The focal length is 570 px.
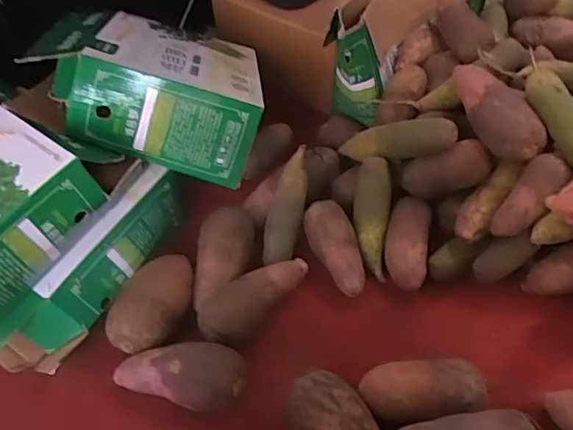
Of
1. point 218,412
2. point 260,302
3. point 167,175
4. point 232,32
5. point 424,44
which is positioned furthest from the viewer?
point 232,32

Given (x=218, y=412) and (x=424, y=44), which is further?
(x=424, y=44)

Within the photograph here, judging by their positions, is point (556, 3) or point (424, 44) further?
point (556, 3)

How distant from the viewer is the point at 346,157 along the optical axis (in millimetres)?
964

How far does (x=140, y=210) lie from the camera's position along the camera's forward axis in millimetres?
851

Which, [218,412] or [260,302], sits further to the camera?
[260,302]

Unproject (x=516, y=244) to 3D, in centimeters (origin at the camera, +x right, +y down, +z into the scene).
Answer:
(32.4, 4.1, 79.3)

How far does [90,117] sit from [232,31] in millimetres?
449

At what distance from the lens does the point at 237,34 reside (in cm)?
113.7

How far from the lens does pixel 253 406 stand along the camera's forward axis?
0.694m

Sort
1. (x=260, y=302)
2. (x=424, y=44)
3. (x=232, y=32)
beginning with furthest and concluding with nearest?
(x=232, y=32) → (x=424, y=44) → (x=260, y=302)

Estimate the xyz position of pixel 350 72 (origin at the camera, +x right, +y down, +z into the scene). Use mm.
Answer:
(106, -235, 936)

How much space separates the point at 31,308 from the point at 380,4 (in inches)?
29.51

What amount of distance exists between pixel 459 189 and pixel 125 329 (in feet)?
1.737

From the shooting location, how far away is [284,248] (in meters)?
0.861

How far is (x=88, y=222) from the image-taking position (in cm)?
80.4

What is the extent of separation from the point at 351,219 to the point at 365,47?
0.946 feet

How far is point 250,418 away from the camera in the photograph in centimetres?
68.8

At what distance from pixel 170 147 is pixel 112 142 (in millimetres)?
83

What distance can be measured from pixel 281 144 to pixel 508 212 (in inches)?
17.50

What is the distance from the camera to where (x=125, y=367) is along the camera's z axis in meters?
0.754

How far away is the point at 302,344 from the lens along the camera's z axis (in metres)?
0.774

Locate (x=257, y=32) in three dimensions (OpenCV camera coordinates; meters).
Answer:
(-0.058, -0.359, 1.115)
